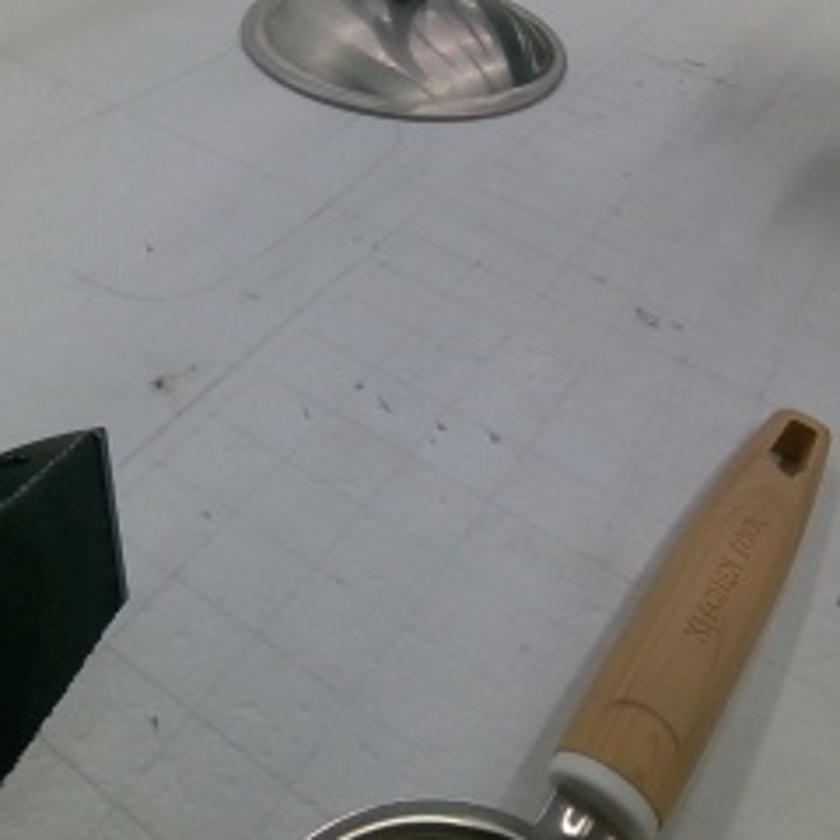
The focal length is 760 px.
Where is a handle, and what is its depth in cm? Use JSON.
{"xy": [701, 614], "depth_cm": 15.0}
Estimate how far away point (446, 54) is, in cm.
33.5
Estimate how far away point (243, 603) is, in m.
0.16
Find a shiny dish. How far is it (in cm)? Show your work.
Position in the image: (404, 54)
Edge pixels: (253, 61), (565, 61)
Size in pixels = 565 − 253 = 312 px
Real size ≈ 14.0 cm
Depth = focal length × real size ÷ size in pixels = 760 × 14.0 ÷ 312 = 34.1 cm
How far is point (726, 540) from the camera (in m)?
0.16
